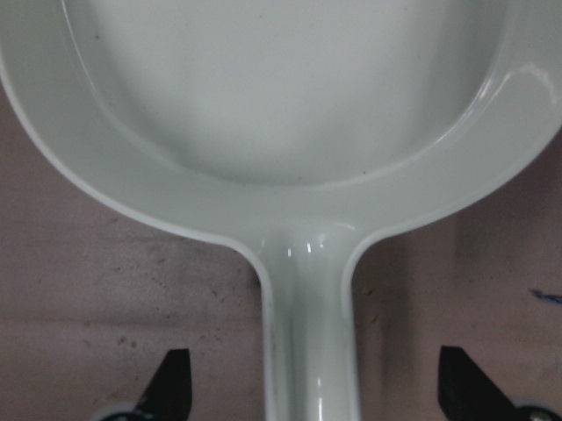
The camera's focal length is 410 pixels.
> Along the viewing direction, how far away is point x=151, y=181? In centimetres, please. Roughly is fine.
17
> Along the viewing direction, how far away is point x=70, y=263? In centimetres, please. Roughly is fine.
20
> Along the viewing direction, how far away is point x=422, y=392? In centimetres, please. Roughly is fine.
21
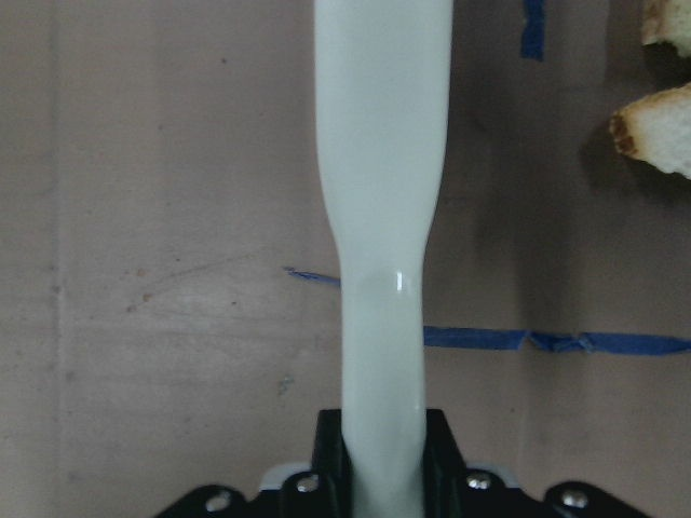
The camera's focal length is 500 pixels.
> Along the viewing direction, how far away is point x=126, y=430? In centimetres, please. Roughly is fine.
28
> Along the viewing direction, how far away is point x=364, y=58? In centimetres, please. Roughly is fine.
14
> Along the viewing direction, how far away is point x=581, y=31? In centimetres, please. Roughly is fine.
23
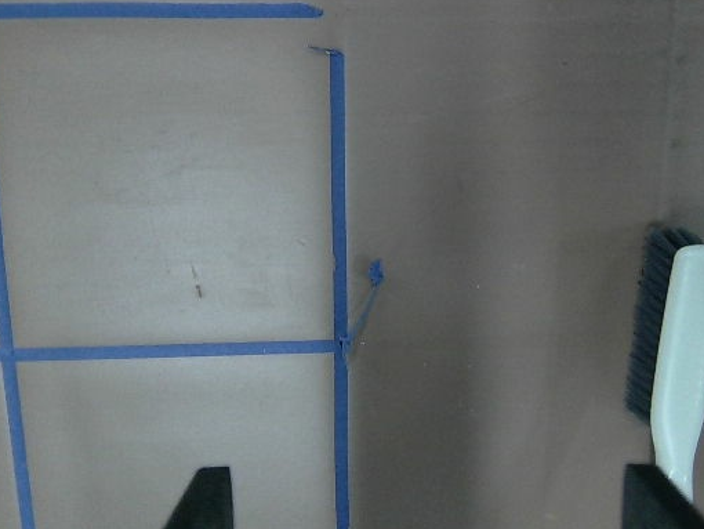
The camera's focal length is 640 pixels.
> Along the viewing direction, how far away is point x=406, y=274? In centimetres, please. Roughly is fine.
47
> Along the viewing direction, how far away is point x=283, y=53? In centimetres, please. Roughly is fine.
44
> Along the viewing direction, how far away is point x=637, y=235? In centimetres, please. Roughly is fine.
47
